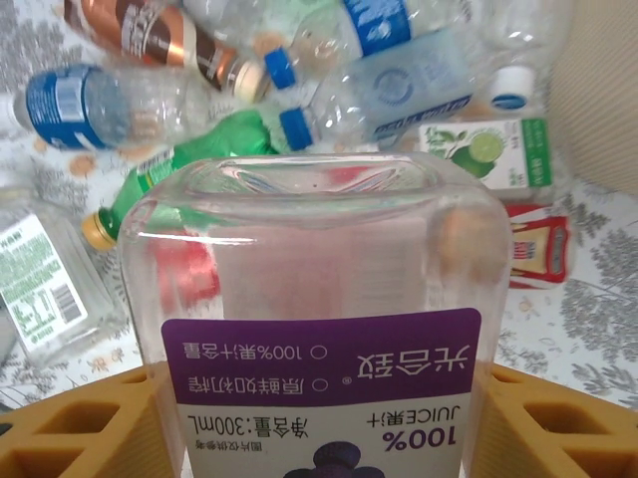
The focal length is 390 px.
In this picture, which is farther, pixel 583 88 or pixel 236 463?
pixel 583 88

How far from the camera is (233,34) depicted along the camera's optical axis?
33.2 centimetres

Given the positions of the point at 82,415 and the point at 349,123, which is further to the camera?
the point at 349,123

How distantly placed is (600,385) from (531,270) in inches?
5.01

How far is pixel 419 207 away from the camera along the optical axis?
0.200 ft

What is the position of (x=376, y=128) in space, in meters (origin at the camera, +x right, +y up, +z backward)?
(0.042, 0.081, -0.291)

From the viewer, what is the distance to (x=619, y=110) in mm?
233

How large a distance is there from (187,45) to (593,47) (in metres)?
0.287

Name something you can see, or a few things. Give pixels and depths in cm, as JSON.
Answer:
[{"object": "purple label", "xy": [321, 358], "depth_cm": 6.4}]

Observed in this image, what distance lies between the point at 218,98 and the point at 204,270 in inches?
12.76

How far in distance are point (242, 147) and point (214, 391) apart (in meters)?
0.244

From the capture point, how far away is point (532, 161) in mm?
283

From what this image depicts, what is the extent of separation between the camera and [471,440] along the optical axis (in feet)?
0.255

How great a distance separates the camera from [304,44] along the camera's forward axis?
0.311m

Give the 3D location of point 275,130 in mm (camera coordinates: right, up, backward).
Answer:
(-37, 89, -325)

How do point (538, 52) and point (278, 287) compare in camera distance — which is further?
point (538, 52)

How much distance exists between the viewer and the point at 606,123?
247mm

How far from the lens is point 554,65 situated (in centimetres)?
29.6
